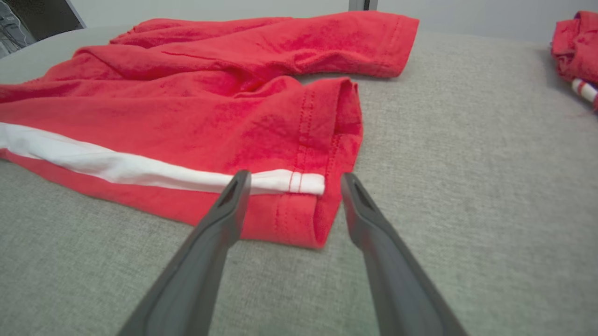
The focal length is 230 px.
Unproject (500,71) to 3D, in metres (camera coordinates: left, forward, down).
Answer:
(-0.182, 0.200, -0.083)

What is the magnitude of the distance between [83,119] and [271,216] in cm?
15.8

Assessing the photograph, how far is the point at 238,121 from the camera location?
144 millimetres

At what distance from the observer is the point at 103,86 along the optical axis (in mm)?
173

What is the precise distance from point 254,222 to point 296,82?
96mm

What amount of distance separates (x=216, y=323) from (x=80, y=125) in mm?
165

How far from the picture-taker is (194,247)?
0.221 ft

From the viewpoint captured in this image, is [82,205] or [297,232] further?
[82,205]

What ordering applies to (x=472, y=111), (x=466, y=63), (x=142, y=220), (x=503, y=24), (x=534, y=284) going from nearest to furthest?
1. (x=534, y=284)
2. (x=142, y=220)
3. (x=472, y=111)
4. (x=466, y=63)
5. (x=503, y=24)

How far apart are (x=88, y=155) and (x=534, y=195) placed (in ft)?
0.823

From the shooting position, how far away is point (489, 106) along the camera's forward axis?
165mm

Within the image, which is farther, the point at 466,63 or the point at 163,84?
the point at 466,63

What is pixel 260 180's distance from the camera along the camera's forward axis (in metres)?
0.116

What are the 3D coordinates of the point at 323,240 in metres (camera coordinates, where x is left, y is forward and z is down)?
(-0.012, 0.107, 0.036)

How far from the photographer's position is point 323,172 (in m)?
0.124

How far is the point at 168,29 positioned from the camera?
0.210 metres

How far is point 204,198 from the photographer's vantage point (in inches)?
4.82

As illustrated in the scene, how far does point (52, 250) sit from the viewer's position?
0.118m

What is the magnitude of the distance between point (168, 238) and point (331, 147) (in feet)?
0.327

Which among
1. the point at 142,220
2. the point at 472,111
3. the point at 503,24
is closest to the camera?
the point at 142,220

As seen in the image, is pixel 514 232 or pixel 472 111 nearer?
pixel 514 232

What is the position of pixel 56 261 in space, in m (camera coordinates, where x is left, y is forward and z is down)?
(0.128, 0.115, 0.052)

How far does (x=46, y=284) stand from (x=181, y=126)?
0.108 m
